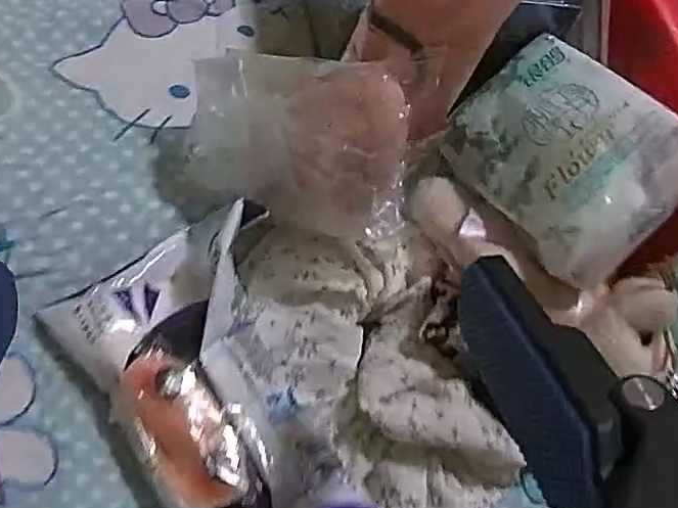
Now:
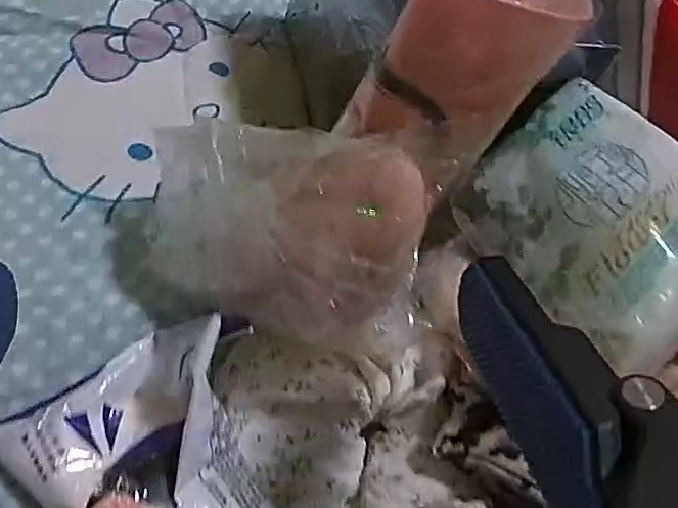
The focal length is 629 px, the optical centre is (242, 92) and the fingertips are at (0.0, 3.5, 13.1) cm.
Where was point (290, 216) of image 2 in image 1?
[298, 117]
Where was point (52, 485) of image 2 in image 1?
[99, 345]
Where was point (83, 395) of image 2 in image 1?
[127, 276]
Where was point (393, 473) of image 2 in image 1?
[386, 357]
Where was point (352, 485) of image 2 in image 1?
[351, 368]
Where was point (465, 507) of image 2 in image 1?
[447, 385]
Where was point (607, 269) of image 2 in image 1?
[561, 177]
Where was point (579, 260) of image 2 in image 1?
[539, 172]
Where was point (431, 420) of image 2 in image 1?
[418, 313]
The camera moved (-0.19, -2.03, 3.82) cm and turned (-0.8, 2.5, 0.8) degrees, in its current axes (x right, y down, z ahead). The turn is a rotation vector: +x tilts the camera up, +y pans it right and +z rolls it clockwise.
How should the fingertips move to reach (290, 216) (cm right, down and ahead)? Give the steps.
In image 1: (298, 117)
Lens distortion: small
Without the rotation = (298, 117) rotated by (0.8, -2.5, -0.8) degrees = (271, 108)
Disparity in y = 108 - 216 = -108 px
Pixels from centre = 108 - 92 = 16 px
Depth = (focal length * move down - pixels from centre * move ahead) / disparity = (629 * (-2.03) - 16 * 3.82) / (-108) = (-1276.87 - 61.12) / (-108) = -1337.99 / (-108) = 12.4 cm
Right of the camera = (x - centre x) * depth / focal length = (290 - 242) * 12.4 / 629 = 0.9 cm
Down from the camera = (y - centre y) * depth / focal length = (216 - 92) * 12.4 / 629 = 2.4 cm
From the fingertips = (right, down, depth) - fingertips = (0.9, 2.4, 12.4) - (0.0, 3.5, 13.1) = (0.9, -1.1, -0.7) cm
If I closed now, would that point be between the fingertips? maybe
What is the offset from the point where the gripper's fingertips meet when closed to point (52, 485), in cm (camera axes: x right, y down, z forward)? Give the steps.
In image 1: (99, 345)
Lens distortion: too large to triangulate
Estimated depth ~ 11.2 cm
Right of the camera ~ -4.1 cm
Down from the camera ~ 8.5 cm
From the fingertips = (right, down, depth) - fingertips = (-4.1, 8.5, 11.2) - (0.0, 3.5, 13.1) = (-4.1, 5.0, -1.9) cm
If I closed now, would that point be between the fingertips? no
